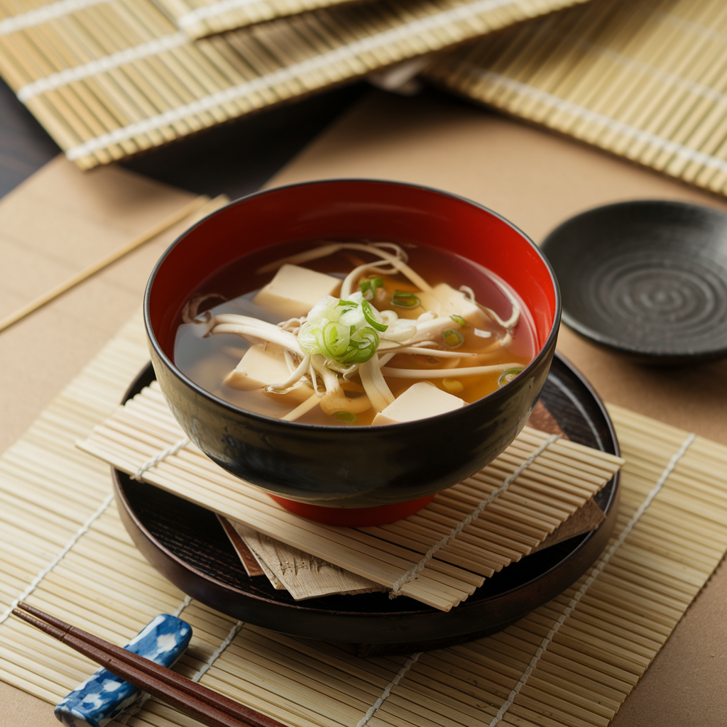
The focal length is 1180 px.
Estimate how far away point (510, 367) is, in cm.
36.6
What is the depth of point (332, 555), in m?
0.341
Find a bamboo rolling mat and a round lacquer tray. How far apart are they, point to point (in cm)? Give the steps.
Bamboo rolling mat: at (383, 543), depth: about 34.9 cm
Round lacquer tray: at (370, 613), depth: about 33.5 cm
Gap in the image plane: about 1.8 cm
Depth gap = 34.9 - 33.5 = 1.4 cm
Total distance = sqrt(gap in the image plane^2 + depth gap^2) = sqrt(1.8^2 + 1.4^2) = 2.3 cm
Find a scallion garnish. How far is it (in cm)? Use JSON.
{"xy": [341, 330], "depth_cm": 33.6}
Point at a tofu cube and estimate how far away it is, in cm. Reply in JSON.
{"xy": [418, 404], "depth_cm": 33.6}
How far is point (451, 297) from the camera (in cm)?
38.4
